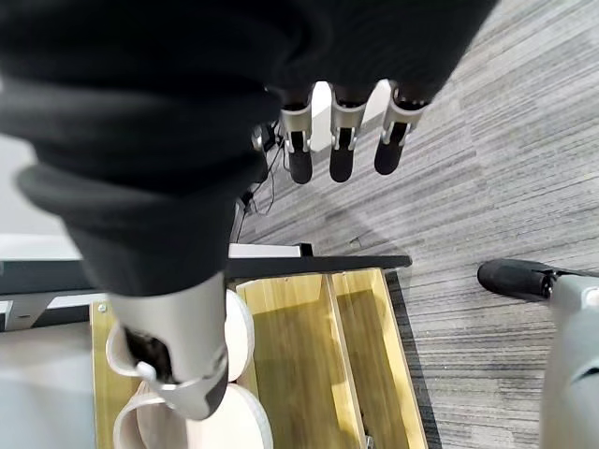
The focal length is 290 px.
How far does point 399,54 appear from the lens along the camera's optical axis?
0.064 m

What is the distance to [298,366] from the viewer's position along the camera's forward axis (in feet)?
1.568

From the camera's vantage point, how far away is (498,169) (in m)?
0.554

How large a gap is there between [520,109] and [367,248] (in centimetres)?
39.3

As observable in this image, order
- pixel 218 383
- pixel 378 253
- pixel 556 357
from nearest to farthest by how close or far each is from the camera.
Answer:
1. pixel 218 383
2. pixel 556 357
3. pixel 378 253

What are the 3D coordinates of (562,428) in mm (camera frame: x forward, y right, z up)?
(124, 120, -83)

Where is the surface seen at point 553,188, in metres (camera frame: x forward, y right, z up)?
(0.500, 0.458, 0.086)

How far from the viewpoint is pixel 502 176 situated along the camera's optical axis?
0.550m

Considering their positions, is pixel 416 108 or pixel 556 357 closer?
pixel 416 108

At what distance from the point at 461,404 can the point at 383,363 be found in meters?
0.176

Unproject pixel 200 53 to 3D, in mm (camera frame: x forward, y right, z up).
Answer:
(41, -12, 26)

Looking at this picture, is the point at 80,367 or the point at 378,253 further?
the point at 378,253

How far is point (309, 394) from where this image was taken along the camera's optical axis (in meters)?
0.461

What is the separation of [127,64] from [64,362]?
47.8 cm

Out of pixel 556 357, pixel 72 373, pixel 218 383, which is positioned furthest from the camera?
pixel 72 373

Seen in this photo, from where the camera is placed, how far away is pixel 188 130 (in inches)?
1.68

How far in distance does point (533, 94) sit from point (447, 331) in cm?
47.0

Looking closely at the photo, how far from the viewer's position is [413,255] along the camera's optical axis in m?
0.649

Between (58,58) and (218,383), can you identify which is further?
(218,383)

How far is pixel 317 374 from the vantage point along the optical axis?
0.452m

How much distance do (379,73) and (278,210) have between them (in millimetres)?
877

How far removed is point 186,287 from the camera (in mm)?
54

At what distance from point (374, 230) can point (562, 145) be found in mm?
361
